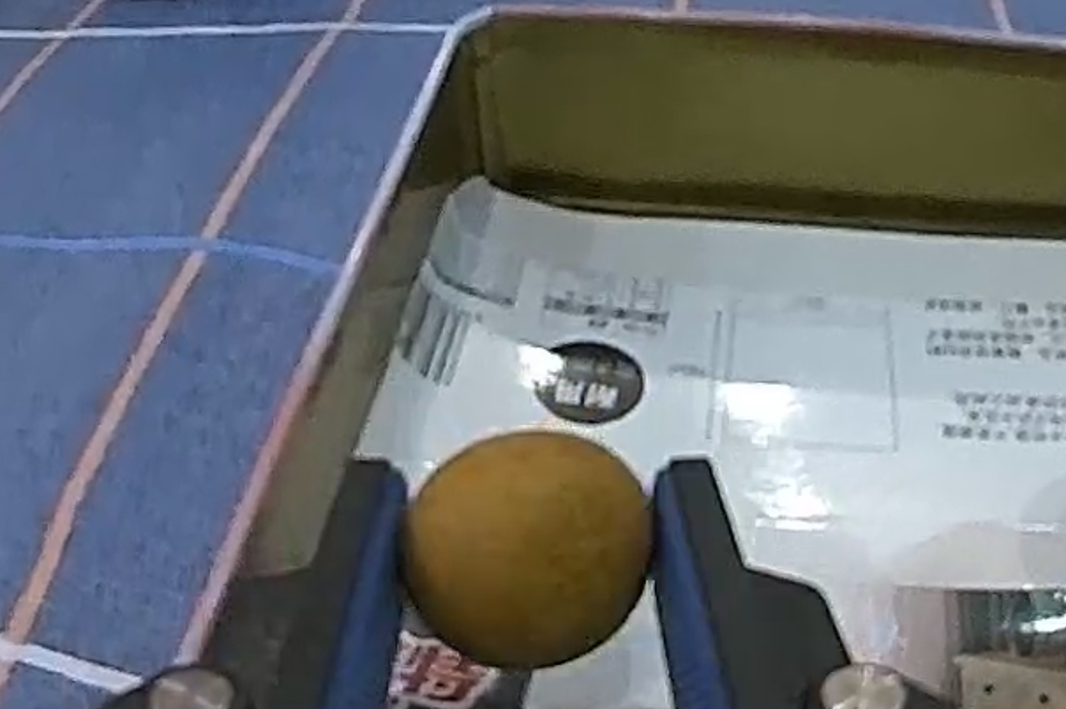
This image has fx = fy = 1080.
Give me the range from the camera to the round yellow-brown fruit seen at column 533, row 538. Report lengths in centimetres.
10.3 cm
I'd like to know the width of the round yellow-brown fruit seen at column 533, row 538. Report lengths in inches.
1.0 in
